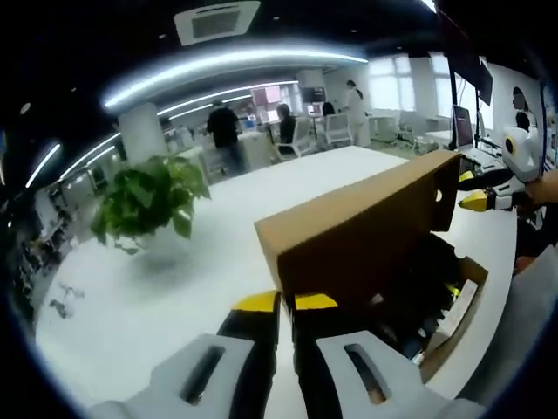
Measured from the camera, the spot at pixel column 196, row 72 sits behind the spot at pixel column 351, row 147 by 208 cm.
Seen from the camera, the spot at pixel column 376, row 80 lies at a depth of 391 cm.
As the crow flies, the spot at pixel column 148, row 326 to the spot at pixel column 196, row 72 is 515 cm.
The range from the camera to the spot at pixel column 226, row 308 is 31 cm.
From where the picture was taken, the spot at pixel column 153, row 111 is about 377 cm away.
